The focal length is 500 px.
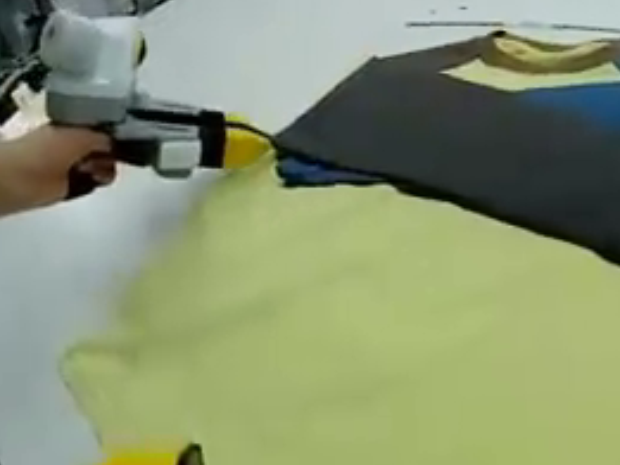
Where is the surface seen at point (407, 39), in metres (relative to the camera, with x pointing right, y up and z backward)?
(0.091, 0.199, -0.482)

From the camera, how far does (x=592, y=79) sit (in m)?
0.300

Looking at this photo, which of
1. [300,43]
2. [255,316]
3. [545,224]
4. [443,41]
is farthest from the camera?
[300,43]

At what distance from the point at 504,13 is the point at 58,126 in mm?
427

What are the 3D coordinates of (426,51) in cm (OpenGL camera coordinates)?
(10.1, 16.9, -43.3)

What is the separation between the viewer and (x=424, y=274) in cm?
23.5

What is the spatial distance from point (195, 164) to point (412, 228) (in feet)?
0.563

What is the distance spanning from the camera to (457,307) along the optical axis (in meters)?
0.213

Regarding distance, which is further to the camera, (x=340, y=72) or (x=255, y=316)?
(x=340, y=72)

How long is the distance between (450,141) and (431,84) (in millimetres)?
93

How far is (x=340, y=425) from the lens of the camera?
0.640 feet

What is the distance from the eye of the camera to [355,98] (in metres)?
0.405

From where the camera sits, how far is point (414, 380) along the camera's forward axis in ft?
0.642

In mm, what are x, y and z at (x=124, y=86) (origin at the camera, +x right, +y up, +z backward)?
(-131, 94, -315)

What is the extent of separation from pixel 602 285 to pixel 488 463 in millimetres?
92

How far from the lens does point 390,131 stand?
34.1 centimetres

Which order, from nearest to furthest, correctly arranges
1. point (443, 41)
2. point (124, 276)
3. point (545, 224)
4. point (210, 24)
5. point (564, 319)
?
point (564, 319)
point (545, 224)
point (124, 276)
point (443, 41)
point (210, 24)

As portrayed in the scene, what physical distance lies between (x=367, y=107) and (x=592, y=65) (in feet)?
0.582

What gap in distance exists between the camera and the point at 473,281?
0.219 meters

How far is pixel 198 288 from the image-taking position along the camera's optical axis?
0.995 ft

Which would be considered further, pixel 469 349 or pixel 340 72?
pixel 340 72

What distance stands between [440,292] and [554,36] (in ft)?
0.969

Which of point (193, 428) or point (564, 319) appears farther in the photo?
point (193, 428)
